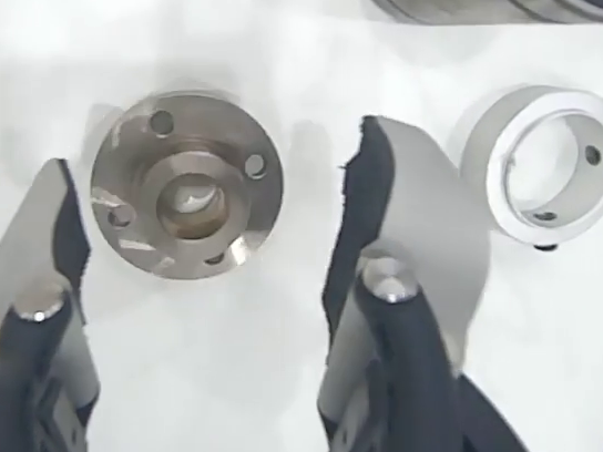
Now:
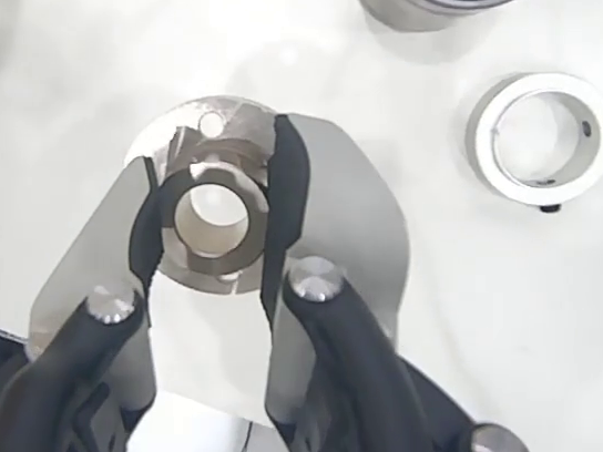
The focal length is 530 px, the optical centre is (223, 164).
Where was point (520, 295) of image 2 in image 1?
[501, 338]
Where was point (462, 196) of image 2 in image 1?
hidden
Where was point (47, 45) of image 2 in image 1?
out of view
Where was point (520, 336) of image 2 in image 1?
[496, 381]
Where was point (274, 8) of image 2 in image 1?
out of view
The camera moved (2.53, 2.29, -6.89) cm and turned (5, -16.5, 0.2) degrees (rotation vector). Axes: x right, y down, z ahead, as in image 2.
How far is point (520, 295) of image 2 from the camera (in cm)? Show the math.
Same point in image 1: (501, 338)
Lens distortion: too large to triangulate
Estimated depth ≈ 21.0 cm
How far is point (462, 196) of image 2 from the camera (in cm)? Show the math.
Same point in image 1: hidden, so can't triangulate
Estimated depth ≈ 20.9 cm
